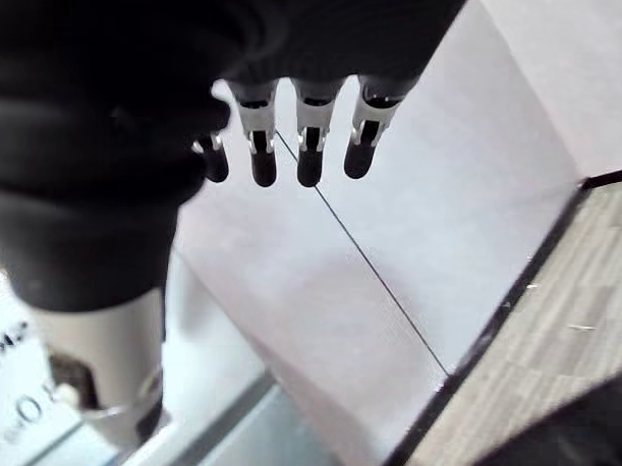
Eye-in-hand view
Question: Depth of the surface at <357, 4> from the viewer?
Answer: 6.3 centimeters

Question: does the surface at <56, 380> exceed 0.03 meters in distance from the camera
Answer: yes

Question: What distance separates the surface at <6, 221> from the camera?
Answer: 5.2 centimeters

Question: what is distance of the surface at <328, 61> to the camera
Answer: 7.5 centimeters

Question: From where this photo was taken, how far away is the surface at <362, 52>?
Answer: 7.5 centimeters

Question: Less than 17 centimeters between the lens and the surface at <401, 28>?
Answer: yes

